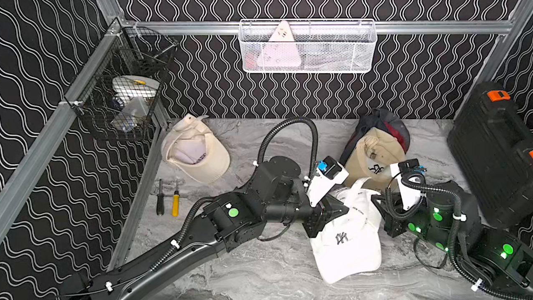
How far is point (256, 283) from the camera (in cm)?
85.0
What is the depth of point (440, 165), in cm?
110.1
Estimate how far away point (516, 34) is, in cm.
94.8
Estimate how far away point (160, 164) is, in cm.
110.6
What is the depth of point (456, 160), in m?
1.087
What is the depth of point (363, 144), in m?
1.006
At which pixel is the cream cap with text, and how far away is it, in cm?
(189, 146), 113.8 cm
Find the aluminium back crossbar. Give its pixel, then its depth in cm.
(129, 27), 92.7 cm
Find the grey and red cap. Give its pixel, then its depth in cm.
(388, 122), 116.6 cm
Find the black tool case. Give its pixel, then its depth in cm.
(491, 140), 89.1 cm
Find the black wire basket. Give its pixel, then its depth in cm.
(124, 86), 80.9 cm
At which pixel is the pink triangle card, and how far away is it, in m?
(272, 55), 0.893 m
